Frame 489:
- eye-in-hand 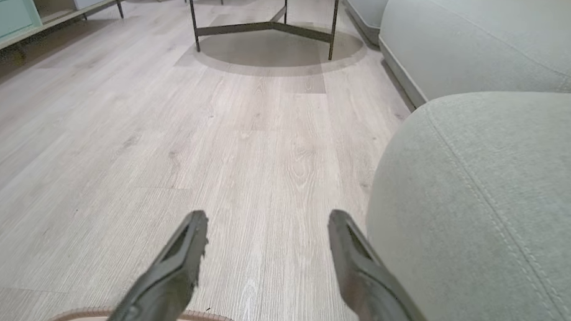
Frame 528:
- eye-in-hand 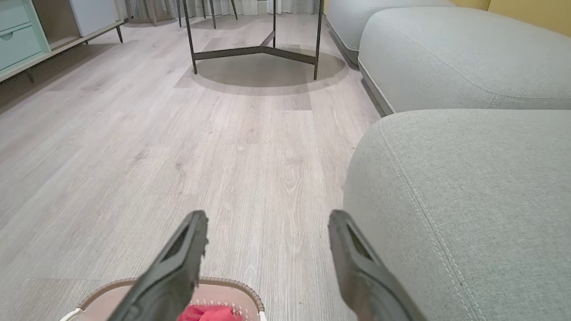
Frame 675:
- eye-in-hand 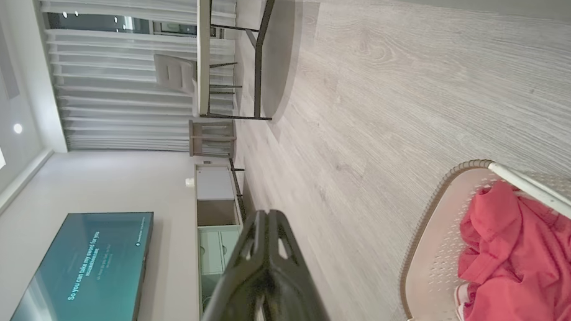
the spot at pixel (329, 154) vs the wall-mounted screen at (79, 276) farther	wall-mounted screen at (79, 276)
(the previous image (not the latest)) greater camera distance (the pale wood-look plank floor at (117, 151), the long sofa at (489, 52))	pale wood-look plank floor
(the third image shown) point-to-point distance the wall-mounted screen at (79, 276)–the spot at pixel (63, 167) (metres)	2.13
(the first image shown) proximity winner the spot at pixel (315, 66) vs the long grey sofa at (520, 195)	long grey sofa at (520, 195)
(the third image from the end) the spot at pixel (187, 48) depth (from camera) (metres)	1.77
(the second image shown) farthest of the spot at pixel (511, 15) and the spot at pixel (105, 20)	spot at pixel (105, 20)
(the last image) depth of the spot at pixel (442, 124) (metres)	0.64
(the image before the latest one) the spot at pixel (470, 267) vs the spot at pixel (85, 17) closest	spot at pixel (470, 267)
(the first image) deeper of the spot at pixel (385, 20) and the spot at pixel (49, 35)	spot at pixel (49, 35)
